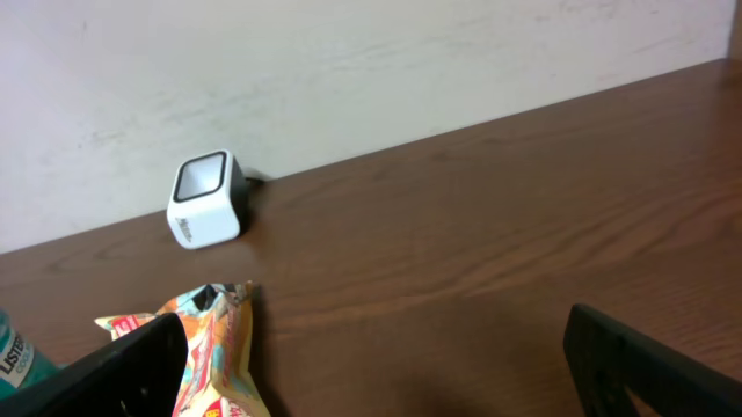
In a 1x2 grid whose cells are indexed by decreasing x, which cell contains the bottle located at 27,366, column 1 or column 0?
column 1
The yellow snack bag located at 217,394 would end up on which side, left or right, if the picture were turned through 180°?
right
